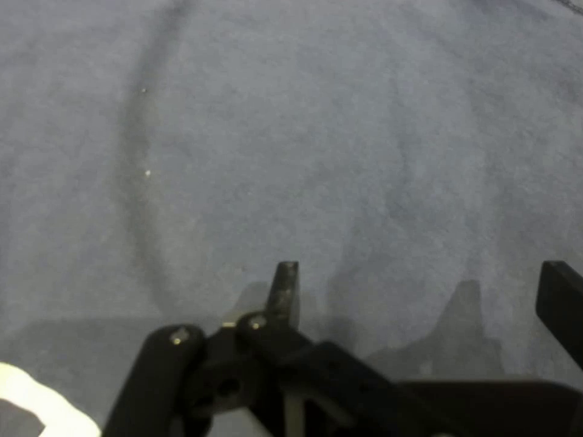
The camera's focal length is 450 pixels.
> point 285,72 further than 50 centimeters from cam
No.
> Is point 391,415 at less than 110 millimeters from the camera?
Yes.
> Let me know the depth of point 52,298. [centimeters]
22.0 centimeters.
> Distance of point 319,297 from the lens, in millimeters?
205 millimeters.
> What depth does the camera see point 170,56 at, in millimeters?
213 millimeters.
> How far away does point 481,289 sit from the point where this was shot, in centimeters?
19.7 centimeters.
